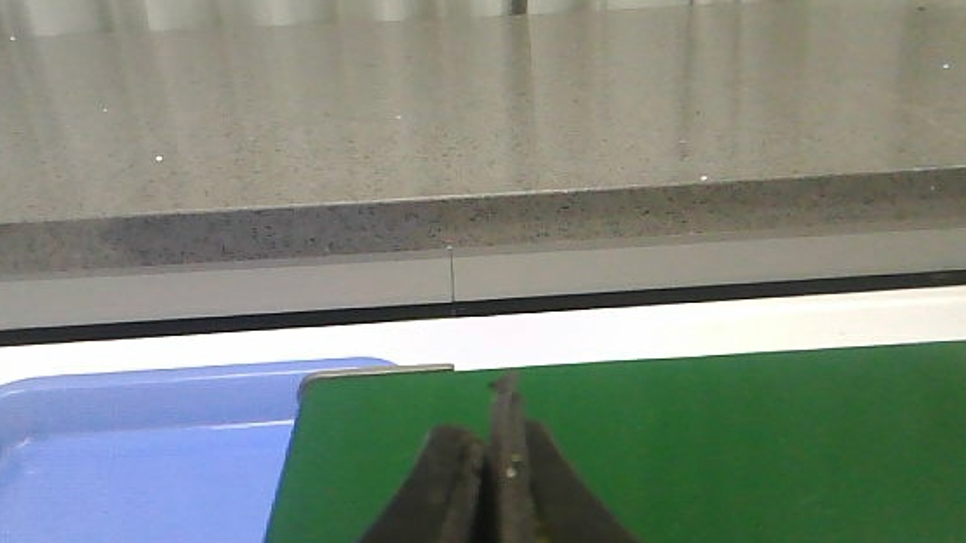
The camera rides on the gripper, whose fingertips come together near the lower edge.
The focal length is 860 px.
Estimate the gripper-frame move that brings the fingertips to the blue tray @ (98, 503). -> 7.8 inches left, then 7.7 inches down, then 11.5 inches forward
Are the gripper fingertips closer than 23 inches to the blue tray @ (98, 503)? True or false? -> True
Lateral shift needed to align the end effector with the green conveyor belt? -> 6.7 inches right
